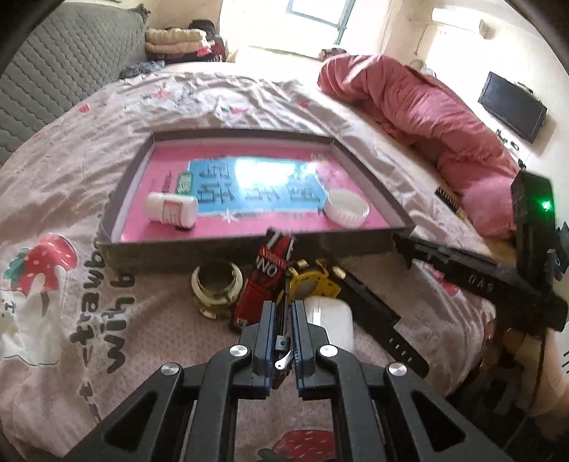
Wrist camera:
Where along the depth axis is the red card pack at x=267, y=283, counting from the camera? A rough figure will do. approx. 15cm
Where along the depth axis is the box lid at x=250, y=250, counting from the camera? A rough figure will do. approx. 17cm
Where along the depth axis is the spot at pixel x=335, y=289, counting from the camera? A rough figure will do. approx. 18cm
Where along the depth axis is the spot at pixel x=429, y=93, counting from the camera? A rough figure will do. approx. 53cm
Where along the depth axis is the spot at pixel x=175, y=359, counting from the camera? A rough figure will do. approx. 12cm
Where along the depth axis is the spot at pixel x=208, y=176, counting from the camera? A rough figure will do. approx. 25cm
